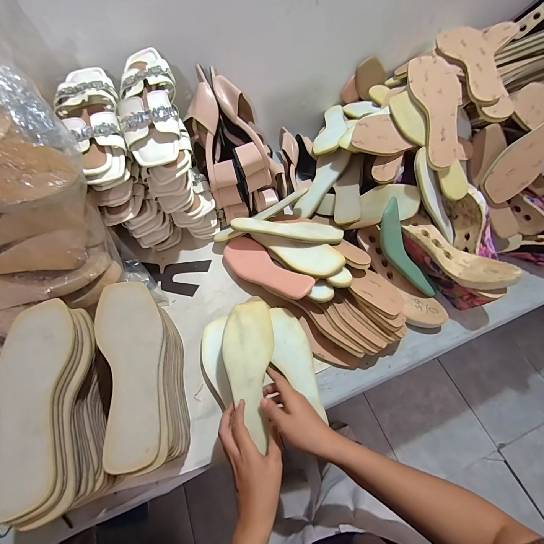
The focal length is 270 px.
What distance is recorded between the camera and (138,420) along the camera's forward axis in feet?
1.056

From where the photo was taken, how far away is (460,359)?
4.002ft

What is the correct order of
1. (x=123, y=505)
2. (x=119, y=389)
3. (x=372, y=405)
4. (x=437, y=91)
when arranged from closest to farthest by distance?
(x=119, y=389) → (x=123, y=505) → (x=437, y=91) → (x=372, y=405)

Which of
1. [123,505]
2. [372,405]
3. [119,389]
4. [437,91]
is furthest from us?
[372,405]

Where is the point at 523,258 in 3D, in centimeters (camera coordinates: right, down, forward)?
(58.4, -3.2, 62.5)

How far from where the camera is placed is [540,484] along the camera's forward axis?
0.995 metres

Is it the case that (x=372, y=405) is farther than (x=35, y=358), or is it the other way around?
(x=372, y=405)

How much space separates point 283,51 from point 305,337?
25.16 inches

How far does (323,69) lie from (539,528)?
1.651m

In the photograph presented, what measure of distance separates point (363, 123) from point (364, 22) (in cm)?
28.4

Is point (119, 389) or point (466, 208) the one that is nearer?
point (119, 389)

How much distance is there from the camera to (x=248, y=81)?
0.643m

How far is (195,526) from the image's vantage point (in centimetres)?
94.6

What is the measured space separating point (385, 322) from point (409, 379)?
0.880 meters

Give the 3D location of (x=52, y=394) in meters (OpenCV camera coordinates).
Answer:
(-0.268, 0.150, 0.329)

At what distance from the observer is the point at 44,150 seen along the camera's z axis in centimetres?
35.2

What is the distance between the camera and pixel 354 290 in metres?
0.517

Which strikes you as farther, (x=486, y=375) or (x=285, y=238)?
(x=486, y=375)

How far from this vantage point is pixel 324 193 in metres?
0.651

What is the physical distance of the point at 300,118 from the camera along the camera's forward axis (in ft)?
2.526

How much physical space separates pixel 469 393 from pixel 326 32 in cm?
141.6

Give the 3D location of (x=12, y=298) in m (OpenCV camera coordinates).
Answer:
(-0.401, 0.041, 0.417)

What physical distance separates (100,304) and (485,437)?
1434 mm
